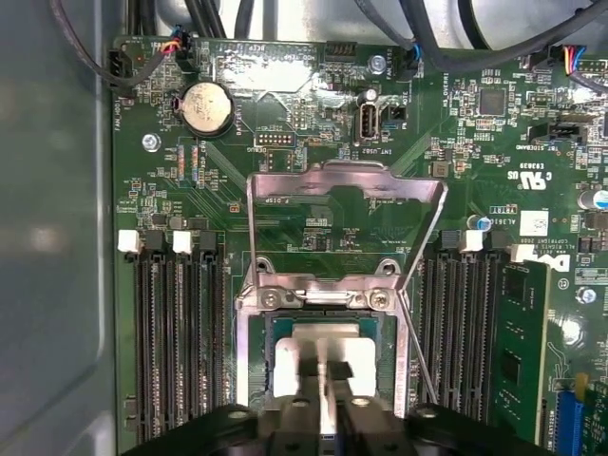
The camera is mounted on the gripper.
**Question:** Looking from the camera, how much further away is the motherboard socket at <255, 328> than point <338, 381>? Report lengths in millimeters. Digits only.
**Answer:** 28

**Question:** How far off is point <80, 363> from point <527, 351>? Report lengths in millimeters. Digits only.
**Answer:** 172

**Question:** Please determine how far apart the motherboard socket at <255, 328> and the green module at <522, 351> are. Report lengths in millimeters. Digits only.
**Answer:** 110

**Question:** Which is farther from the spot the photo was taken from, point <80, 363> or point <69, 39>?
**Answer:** point <80, 363>

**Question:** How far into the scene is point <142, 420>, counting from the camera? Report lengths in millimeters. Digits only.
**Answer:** 165

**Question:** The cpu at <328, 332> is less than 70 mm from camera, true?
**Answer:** No.

